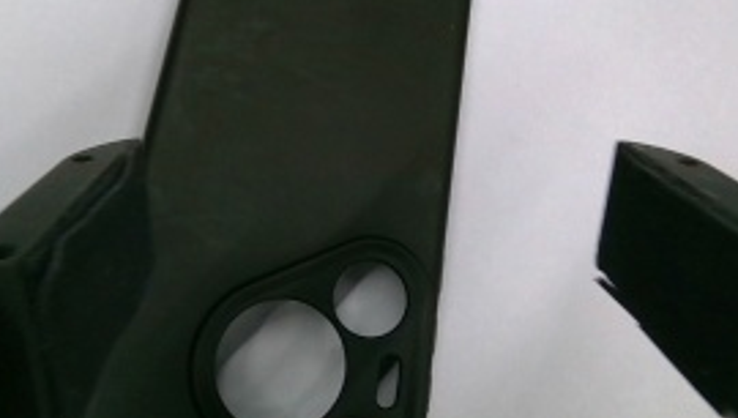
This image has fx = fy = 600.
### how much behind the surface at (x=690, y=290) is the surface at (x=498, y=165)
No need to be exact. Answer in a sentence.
In this image, the surface at (x=498, y=165) is behind the surface at (x=690, y=290) by roughly 8 centimeters.

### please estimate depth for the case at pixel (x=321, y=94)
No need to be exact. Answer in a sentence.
In this image, the depth of the case at pixel (x=321, y=94) is roughly 15 centimeters.

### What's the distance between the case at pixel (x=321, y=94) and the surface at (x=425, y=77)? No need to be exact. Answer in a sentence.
Going straight from the case at pixel (x=321, y=94) to the surface at (x=425, y=77) covers 3 centimeters.

